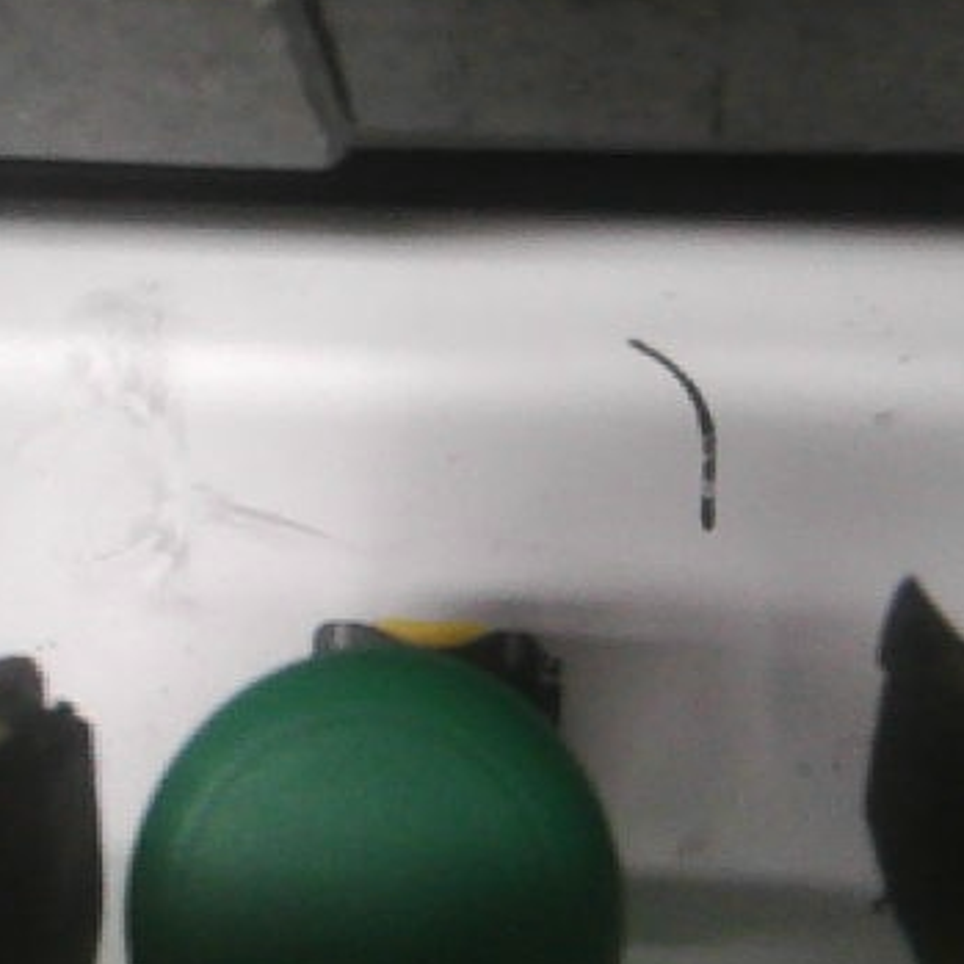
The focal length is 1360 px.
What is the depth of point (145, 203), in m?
0.194
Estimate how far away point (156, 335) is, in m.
0.189
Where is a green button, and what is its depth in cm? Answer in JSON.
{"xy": [379, 876], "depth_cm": 10.0}
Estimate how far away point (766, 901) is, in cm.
17.0
